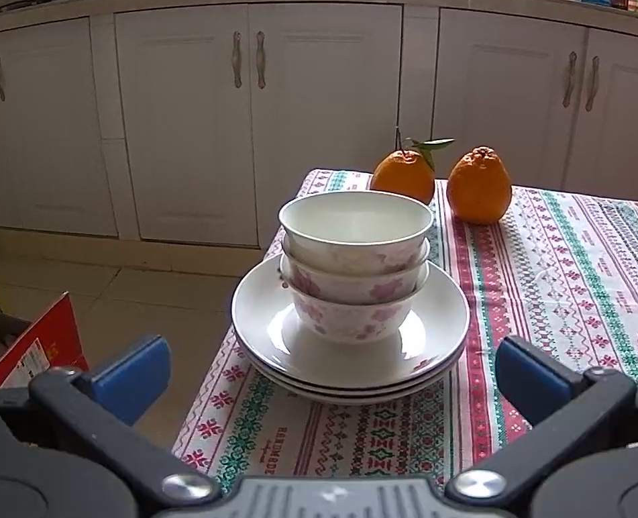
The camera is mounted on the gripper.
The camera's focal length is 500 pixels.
In terms of distance to the camera, which is greater: the spot at pixel <416, 181> or the tabletop located at <574, 281>?
Answer: the spot at pixel <416, 181>
Under 220 millimeters from the camera, the spot at pixel <336, 364>? Yes or no?
Answer: no
In this photo, does the spot at pixel <224, 285> lie less than 650 millimeters from the point the shot was taken from? Yes or no?
Answer: no
